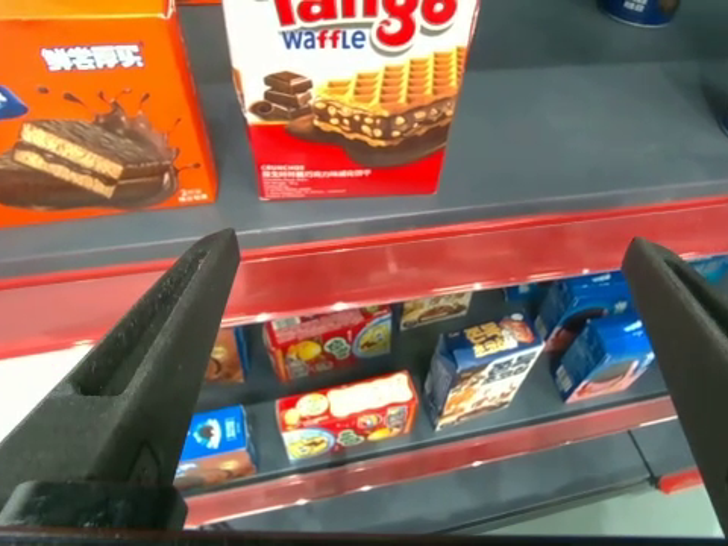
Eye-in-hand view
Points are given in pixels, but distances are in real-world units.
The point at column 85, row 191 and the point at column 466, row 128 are 0.213 m apart.
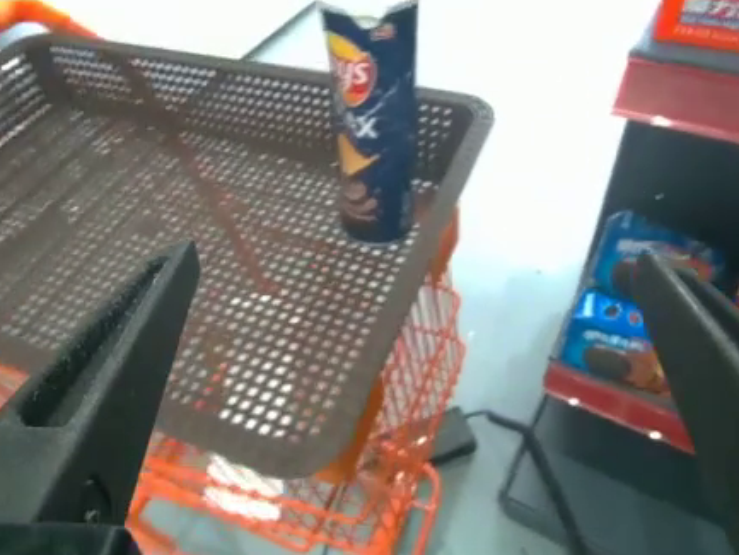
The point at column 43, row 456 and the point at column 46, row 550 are 0.015 m apart.
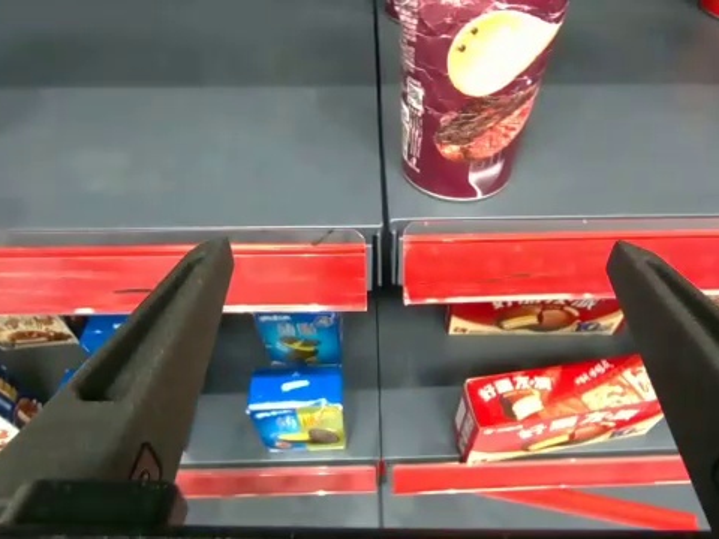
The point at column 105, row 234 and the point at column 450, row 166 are 0.198 m apart.
